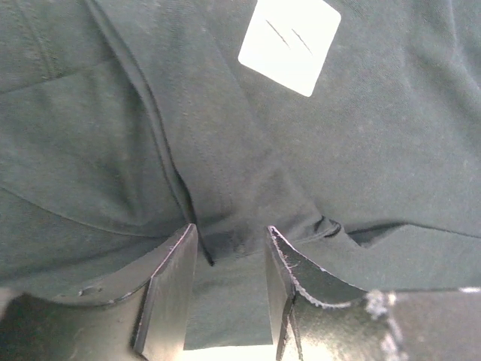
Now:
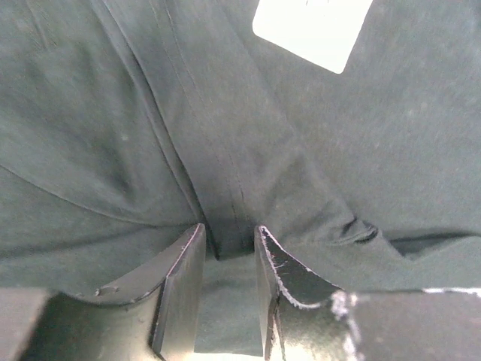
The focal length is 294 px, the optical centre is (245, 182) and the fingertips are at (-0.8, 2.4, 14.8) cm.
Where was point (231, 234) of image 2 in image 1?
[221, 239]
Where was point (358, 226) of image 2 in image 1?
[326, 223]
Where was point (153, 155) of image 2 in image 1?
[154, 172]
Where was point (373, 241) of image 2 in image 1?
[337, 235]
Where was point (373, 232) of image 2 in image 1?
[338, 227]
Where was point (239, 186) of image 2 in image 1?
[229, 197]
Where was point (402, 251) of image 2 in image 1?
[358, 241]
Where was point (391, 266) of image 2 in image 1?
[348, 254]
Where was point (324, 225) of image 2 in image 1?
[299, 225]
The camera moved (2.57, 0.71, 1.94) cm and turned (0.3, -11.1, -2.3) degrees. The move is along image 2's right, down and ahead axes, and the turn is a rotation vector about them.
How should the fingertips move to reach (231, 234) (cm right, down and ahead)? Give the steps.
In image 1: (221, 239)
Lens distortion: small
With the camera's turn undone = (221, 239) rotated by (-0.3, 11.1, 2.3) degrees = (276, 241)
Shift in x = 276 - 231 = 45 px
Pixels from centre = 276 - 245 = 31 px
Depth = (focal length * move right - pixels from centre * move ahead) / shift = (294 * 2.57 - 31 * 1.94) / 45 = (755.58 - 60.14) / 45 = 695.44 / 45 = 15.5 cm
Right of the camera = (x - centre x) * depth / focal length = (231 - 245) * 15.5 / 294 = -0.7 cm
Down from the camera = (y - centre y) * depth / focal length = (234 - 182) * 15.5 / 294 = 2.7 cm
From the fingertips = (right, down, depth) - fingertips = (-0.7, 2.7, 15.5) - (-0.8, 2.4, 14.8) = (0.1, 0.3, 0.7) cm
Between the fingers? yes
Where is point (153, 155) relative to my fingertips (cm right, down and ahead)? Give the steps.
In image 1: (154, 172)
Lens distortion: small
With the camera's turn undone = (154, 172) rotated by (-0.3, 11.1, 2.3) degrees = (214, 172)
Shift in x = 214 - 153 = 61 px
Pixels from centre = 214 - 245 = -31 px
Depth = (focal length * move right - pixels from centre * move ahead) / shift = (294 * 2.57 - (-31) * 1.94) / 61 = (755.58 - (-60.14)) / 61 = 815.72 / 61 = 13.4 cm
Right of the camera = (x - centre x) * depth / focal length = (153 - 245) * 13.4 / 294 = -4.2 cm
Down from the camera = (y - centre y) * depth / focal length = (155 - 182) * 13.4 / 294 = -1.2 cm
From the fingertips = (right, down, depth) - fingertips = (-4.2, -1.2, 13.4) - (-0.8, 2.4, 14.8) = (-3.4, -3.6, -1.4) cm
Between the fingers? no
